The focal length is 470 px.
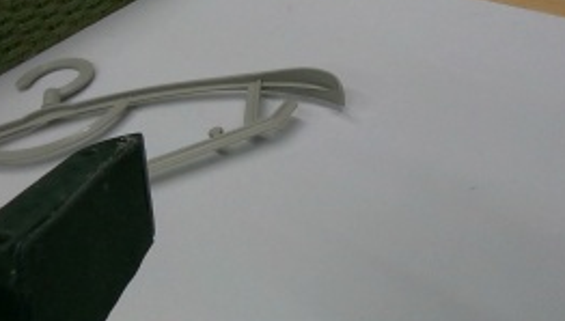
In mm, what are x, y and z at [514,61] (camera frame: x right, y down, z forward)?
(183, -78, 348)

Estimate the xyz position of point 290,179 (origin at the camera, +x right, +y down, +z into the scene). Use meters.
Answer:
(0.005, 0.012, 0.301)

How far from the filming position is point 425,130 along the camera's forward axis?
1.023 feet

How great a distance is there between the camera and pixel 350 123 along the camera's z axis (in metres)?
0.327

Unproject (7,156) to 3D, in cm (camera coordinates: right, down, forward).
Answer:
(-19.0, -0.4, 34.5)

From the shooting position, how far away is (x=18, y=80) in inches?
16.74

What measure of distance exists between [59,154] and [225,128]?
117mm

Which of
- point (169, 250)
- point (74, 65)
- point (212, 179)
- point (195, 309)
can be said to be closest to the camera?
point (195, 309)

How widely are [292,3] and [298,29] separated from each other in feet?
0.168

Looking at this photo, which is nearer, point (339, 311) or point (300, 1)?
point (339, 311)

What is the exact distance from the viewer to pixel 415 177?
286 millimetres

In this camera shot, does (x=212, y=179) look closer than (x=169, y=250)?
No

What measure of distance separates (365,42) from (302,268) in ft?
0.717

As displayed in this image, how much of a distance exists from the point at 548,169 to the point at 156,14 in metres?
0.391

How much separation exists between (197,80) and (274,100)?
0.212 feet

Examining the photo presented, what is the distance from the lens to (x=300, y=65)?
38.3 centimetres

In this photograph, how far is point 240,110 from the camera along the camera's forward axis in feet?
1.162

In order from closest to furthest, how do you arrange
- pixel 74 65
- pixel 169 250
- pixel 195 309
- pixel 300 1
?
pixel 195 309
pixel 169 250
pixel 74 65
pixel 300 1

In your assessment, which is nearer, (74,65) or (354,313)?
(354,313)

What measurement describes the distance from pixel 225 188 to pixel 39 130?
167mm

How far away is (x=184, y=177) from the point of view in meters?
0.315

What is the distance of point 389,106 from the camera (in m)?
0.334

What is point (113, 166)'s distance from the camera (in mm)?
81
